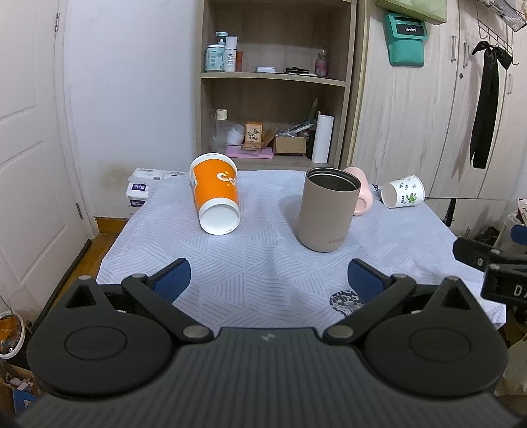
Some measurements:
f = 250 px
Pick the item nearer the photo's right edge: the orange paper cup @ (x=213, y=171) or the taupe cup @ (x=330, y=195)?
The taupe cup
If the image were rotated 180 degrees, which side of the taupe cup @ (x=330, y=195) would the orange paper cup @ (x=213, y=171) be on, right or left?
Right
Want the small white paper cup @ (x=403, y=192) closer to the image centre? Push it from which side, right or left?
Right
